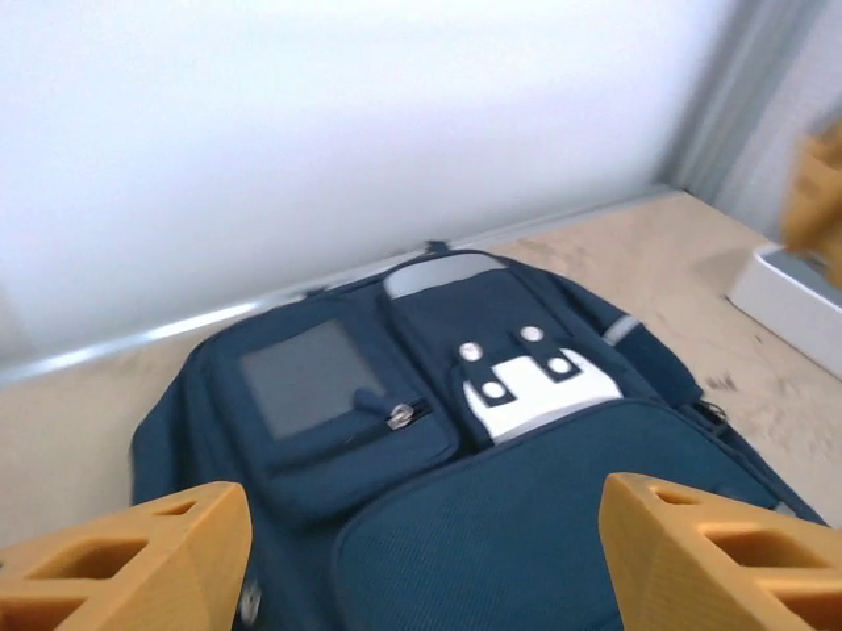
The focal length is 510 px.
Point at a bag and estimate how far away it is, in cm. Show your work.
Pixel: (422, 423)
Endpoints: (133, 441), (743, 441)
Span in the image = 743 - 133 = 610 px
Physical span ≈ 41.8 cm
Distance = focal length × physical span / span in the image = 510 × 41.8 / 610 = 34.9 cm
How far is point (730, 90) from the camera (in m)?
0.740
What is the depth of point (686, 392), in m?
0.393
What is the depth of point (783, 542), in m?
0.068
